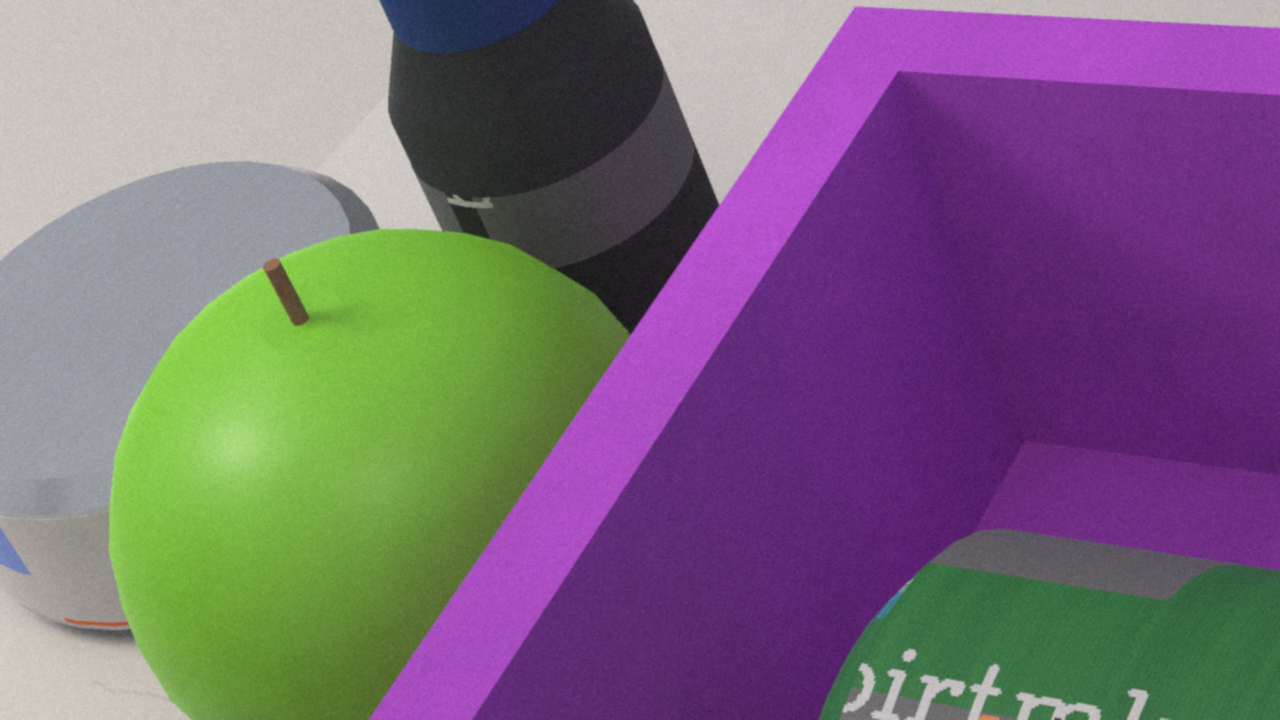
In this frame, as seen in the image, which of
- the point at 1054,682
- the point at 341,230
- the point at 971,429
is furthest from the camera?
the point at 341,230

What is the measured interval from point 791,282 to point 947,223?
0.140 feet

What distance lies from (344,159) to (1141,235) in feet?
0.69

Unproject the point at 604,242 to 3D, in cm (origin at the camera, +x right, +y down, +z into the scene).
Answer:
(-0.5, -1.8, 48.8)

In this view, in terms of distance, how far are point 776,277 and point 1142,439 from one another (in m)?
0.08

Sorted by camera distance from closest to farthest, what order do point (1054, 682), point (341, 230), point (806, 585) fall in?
point (1054, 682)
point (806, 585)
point (341, 230)

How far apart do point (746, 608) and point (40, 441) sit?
5.62 inches

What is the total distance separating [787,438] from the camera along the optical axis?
0.42 meters

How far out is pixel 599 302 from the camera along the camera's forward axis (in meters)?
0.45

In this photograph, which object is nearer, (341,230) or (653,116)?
(653,116)

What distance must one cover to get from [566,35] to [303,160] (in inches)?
5.80

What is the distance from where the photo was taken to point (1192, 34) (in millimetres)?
419

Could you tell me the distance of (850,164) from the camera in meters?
0.43

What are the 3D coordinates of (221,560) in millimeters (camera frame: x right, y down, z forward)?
(-56, 27, 421)

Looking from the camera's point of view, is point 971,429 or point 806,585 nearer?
point 806,585

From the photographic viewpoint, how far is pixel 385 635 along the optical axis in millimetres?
417

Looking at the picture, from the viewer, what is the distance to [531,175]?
0.48 meters

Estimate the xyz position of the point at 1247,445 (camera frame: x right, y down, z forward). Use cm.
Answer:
(8.7, 1.2, 45.5)

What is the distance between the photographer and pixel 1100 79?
0.42 metres

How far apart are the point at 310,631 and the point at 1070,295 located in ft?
0.39

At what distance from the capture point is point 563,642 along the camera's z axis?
1.250ft

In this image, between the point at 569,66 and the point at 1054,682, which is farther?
the point at 569,66

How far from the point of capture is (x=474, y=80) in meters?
0.47
